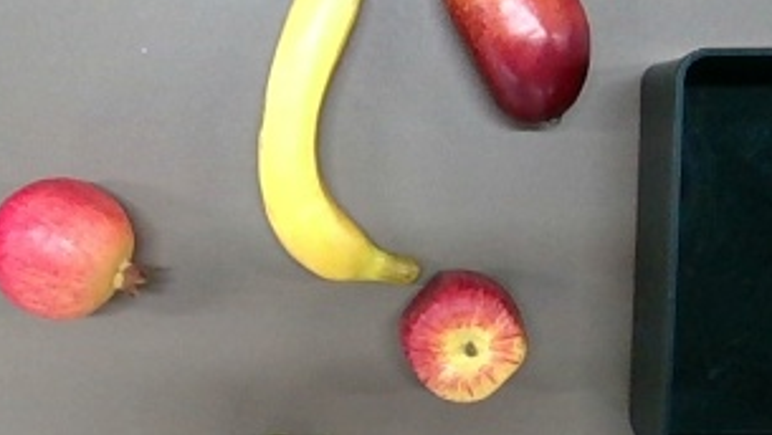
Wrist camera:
What is the 3D position of the small red apple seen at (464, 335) relative to the camera, given as x, y, z in centimeters with axes x forward, y right, z down? -> (52.3, 6.4, 6.8)
how far is the banana from the camera along each axis (x forward, y right, z down)? give three numbers in centimeters. -> (54.3, -1.8, 0.9)
